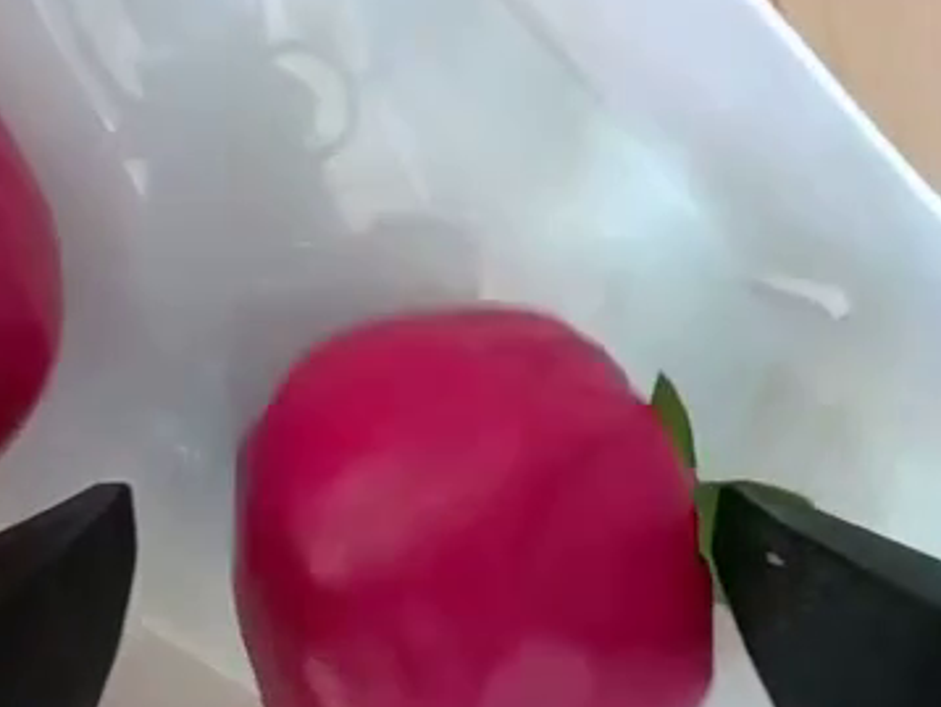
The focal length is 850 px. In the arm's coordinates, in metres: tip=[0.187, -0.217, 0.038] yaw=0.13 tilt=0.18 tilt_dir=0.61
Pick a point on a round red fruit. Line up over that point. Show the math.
Round red fruit: pixel (471, 561)
Where the gripper would land: (436, 529)
Offset right in the picture ≈ 0.002 m
Offset up in the picture ≈ -0.001 m
Picture right, in the arm's axes = (cos(yaw), sin(yaw)) = (cos(0.13), sin(0.13)) = (0.992, 0.130)
Picture up, in the arm's axes = (-sin(yaw), cos(yaw)) = (-0.130, 0.992)
Move = offset right · picture right + offset up · picture up = 0.002 · (0.992, 0.130) + (-0.001) · (-0.130, 0.992) = (0.002, -0.001) m
Target = tip + move = (0.187, -0.217) + (0.002, -0.001) = (0.189, -0.218) m
Length of the move = √(0.002² + (-0.001)²) = 0.002 m
Lined up before the move (within 0.02 m)? 0.002 < 0.02, so yes
